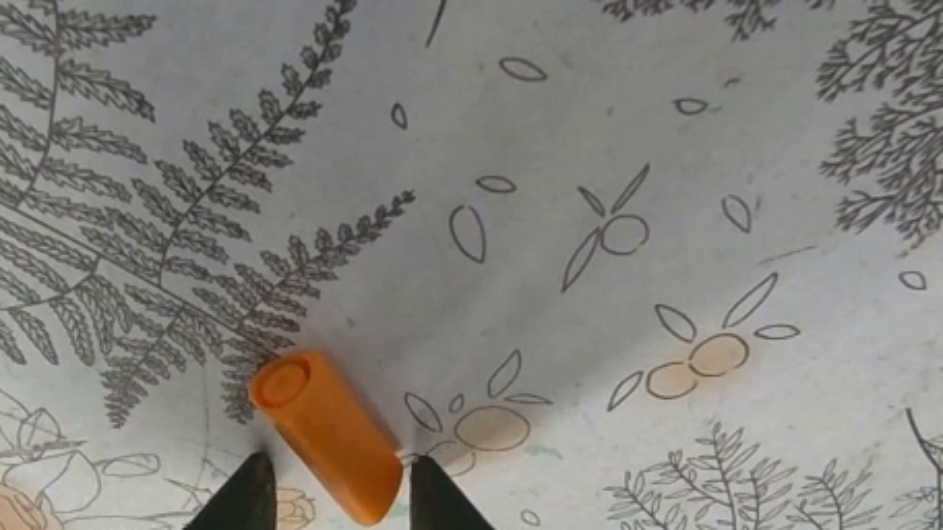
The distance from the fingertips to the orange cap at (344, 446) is 0.5 inches.
